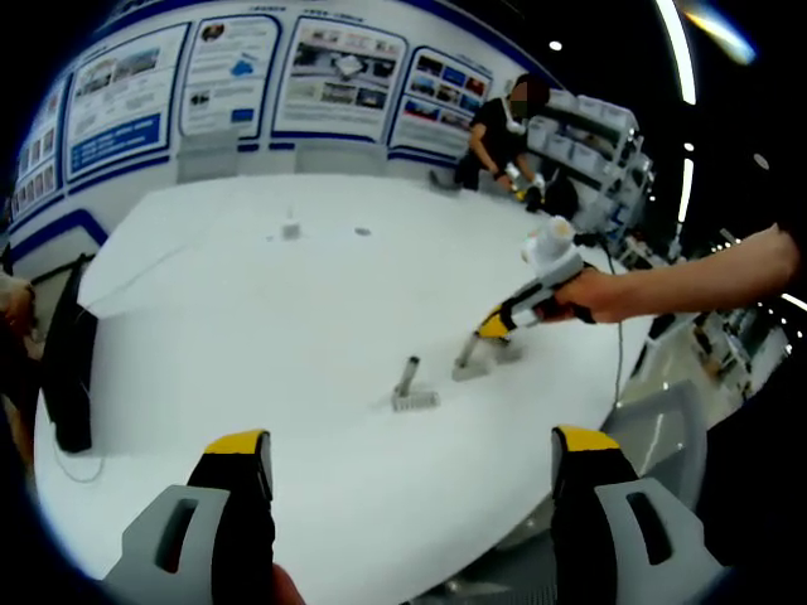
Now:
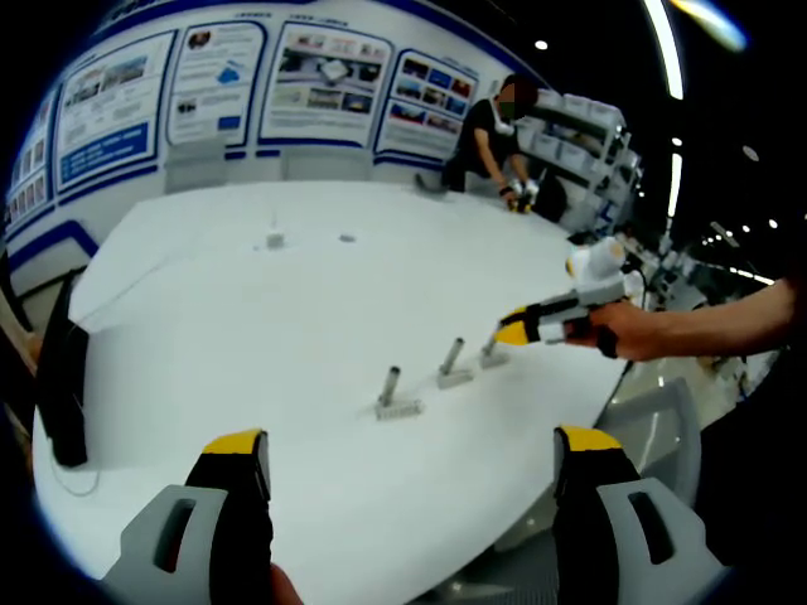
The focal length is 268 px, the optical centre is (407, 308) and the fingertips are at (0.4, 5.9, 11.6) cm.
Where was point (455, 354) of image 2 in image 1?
[472, 347]
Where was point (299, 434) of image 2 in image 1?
[311, 427]
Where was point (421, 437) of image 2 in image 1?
[434, 431]
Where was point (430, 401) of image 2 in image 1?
[446, 393]
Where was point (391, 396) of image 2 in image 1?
[408, 387]
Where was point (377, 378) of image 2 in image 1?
[394, 369]
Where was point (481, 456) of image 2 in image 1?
[494, 449]
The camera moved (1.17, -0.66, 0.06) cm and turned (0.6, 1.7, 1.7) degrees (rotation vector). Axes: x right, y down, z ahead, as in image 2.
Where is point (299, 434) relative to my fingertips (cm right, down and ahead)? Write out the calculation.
Match in image 1: (311, 427)
Lens distortion: too large to triangulate
Depth: about 23.4 cm
Right of the camera: about -10.9 cm
Down from the camera: about 12.7 cm
Offset = (right, down, depth) - fingertips = (-10.9, 12.7, 23.4) - (0.4, 5.9, 11.6) = (-11.3, 6.8, 11.8) cm
Between the fingers? no
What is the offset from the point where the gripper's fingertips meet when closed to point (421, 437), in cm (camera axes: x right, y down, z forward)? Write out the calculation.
Match in image 1: (434, 431)
Lens distortion: too large to triangulate
Depth: about 26.6 cm
Right of the camera: about 1.5 cm
Down from the camera: about 14.0 cm
Offset = (right, down, depth) - fingertips = (1.5, 14.0, 26.6) - (0.4, 5.9, 11.6) = (1.1, 8.1, 15.0) cm
Between the fingers? no
